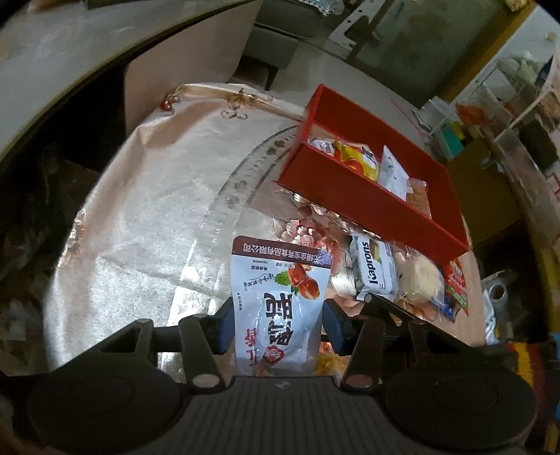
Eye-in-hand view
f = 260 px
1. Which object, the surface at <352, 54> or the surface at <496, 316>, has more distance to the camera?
the surface at <352, 54>
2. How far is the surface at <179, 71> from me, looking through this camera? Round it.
0.29 m
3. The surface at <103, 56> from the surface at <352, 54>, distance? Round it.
1.87 m
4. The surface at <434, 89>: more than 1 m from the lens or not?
yes
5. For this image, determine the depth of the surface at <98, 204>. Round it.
0.19 m
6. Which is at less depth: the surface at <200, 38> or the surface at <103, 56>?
the surface at <103, 56>
